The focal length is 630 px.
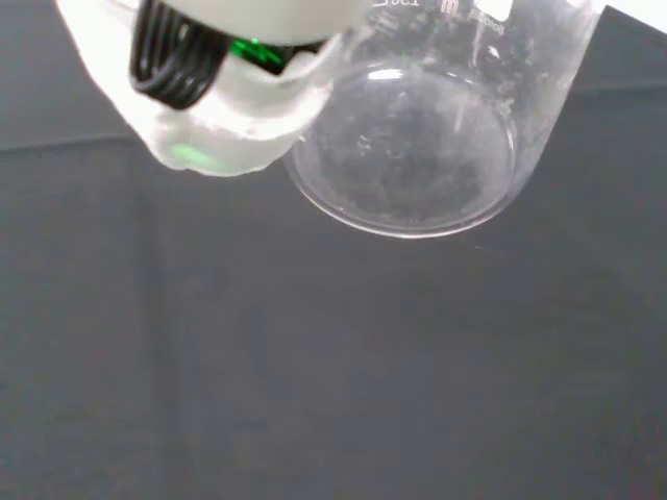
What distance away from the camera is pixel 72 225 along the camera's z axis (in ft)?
1.140

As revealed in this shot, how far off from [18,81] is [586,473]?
46.6cm

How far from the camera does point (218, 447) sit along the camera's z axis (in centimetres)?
24.3

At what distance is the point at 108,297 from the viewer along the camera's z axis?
305mm

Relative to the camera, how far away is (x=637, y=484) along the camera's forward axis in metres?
0.234

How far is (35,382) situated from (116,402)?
0.036 meters

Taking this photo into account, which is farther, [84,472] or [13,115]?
[13,115]

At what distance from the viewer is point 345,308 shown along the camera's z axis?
11.90 inches

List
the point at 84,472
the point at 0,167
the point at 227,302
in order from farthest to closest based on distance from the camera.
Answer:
the point at 0,167, the point at 227,302, the point at 84,472

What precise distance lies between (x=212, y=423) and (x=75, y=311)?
9.3 cm

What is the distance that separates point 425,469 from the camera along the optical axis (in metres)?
0.237

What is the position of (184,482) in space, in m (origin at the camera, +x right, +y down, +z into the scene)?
(-0.054, 0.083, 0.231)

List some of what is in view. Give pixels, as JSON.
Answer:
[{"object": "beaker", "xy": [417, 135]}]

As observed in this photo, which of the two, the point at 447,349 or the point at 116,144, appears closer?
the point at 447,349

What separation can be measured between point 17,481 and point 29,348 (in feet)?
0.218

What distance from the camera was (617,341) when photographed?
0.291 metres

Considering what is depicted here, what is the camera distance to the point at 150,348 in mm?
280

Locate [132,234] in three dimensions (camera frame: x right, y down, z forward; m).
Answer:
(-0.109, -0.009, 0.342)
